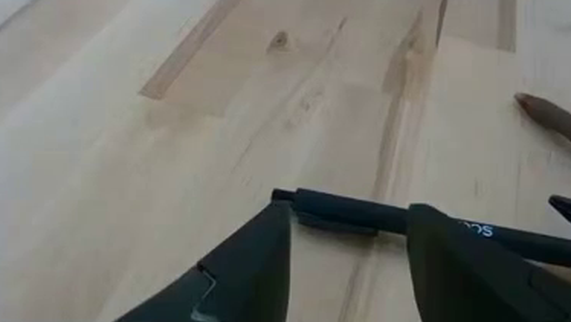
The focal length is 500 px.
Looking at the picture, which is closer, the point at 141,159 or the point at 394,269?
the point at 394,269

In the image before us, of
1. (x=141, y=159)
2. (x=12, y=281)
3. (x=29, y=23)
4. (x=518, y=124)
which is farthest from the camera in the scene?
(x=29, y=23)

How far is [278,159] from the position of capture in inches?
8.55

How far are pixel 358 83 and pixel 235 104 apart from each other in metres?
0.07

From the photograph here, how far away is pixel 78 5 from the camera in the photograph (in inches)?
11.29

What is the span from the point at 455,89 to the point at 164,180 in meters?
0.15

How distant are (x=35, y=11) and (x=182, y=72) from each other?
0.332 feet

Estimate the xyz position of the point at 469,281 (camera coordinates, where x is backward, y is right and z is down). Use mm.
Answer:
(-73, 27, 18)

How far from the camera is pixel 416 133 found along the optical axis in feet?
0.76

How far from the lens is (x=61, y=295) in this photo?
0.17 metres

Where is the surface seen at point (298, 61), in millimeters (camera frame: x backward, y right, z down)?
(-263, 7, -53)

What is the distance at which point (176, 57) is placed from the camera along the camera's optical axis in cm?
26.0

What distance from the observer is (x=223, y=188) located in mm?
206

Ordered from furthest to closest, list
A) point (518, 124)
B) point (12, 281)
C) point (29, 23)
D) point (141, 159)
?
point (29, 23) > point (518, 124) > point (141, 159) > point (12, 281)

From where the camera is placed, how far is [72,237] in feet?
0.61

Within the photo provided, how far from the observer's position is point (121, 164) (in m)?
0.21

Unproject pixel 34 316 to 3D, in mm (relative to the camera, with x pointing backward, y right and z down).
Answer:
(-168, -83, 51)

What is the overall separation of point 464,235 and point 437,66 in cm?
20.0

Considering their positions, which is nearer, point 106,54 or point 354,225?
point 354,225

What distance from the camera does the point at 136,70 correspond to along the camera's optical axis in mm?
251

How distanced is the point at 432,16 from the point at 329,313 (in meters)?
0.21

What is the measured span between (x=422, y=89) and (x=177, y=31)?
13.8 centimetres

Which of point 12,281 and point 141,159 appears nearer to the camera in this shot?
point 12,281
